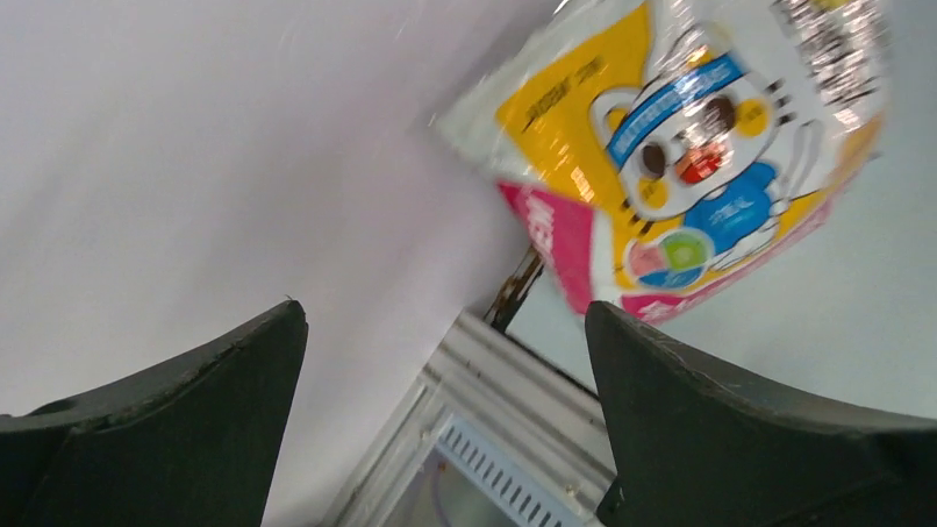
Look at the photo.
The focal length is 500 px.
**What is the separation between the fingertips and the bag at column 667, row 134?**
The gap is 9.0 inches.

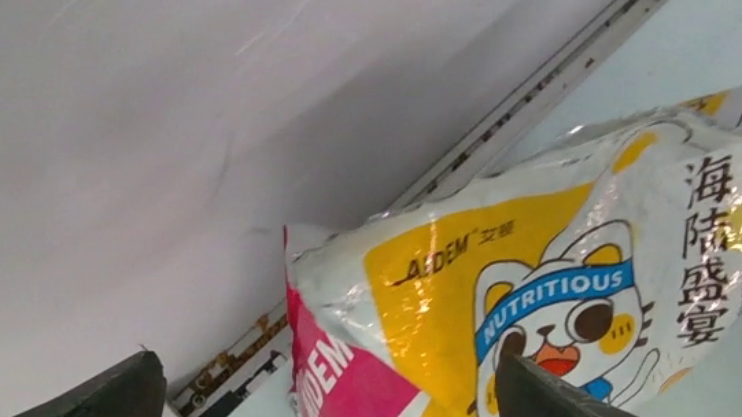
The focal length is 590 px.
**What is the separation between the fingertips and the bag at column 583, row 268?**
The gap is 7.0 inches.

